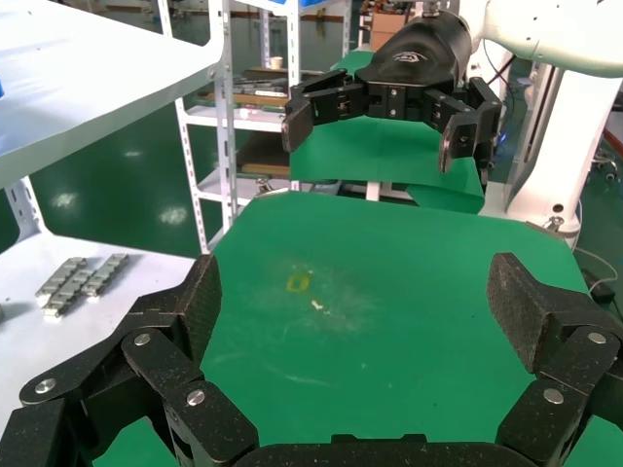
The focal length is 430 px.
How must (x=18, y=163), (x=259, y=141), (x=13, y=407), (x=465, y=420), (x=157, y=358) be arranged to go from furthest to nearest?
(x=259, y=141), (x=13, y=407), (x=465, y=420), (x=18, y=163), (x=157, y=358)

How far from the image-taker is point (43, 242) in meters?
0.911

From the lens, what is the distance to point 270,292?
617 millimetres

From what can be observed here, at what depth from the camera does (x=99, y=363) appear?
0.331ft

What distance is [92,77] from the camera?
50.2 centimetres

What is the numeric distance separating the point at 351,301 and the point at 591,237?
100.76 inches

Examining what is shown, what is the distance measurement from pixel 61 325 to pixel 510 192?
77.17 inches

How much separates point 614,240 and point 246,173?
2.261 m

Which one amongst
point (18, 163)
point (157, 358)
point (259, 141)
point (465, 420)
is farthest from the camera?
point (259, 141)

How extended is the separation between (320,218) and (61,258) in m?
0.532

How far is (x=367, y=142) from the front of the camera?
4.363ft

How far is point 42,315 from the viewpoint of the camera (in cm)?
72.4

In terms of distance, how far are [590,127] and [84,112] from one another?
1858 mm

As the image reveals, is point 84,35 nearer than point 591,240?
Yes

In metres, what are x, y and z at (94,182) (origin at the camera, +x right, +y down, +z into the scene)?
(-1.397, -0.330, 2.767)

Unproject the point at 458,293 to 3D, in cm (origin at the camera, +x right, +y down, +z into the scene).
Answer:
(22.0, 9.0, 62.8)

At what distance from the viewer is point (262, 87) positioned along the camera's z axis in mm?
1797

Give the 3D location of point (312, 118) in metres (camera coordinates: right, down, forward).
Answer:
(0.001, -0.086, 0.315)

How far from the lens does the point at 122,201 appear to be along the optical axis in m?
2.577

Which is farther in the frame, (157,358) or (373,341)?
(373,341)

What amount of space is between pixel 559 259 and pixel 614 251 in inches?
86.64

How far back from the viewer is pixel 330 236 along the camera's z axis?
29.00 inches
